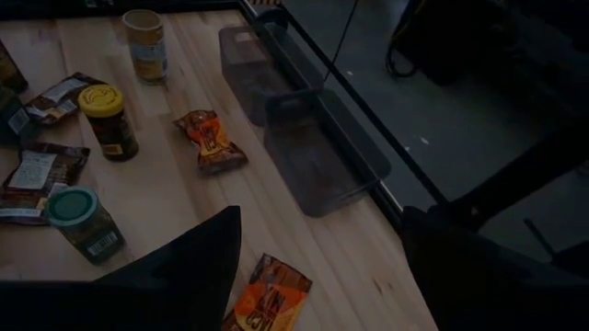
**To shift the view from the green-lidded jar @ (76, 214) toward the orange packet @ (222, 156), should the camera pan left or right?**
right

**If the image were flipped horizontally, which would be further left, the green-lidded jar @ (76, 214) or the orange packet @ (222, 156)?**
the orange packet

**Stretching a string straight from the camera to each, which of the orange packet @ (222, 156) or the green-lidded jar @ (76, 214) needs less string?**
the green-lidded jar

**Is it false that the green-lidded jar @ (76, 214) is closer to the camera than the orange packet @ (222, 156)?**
no

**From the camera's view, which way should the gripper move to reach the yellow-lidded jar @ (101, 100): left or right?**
left

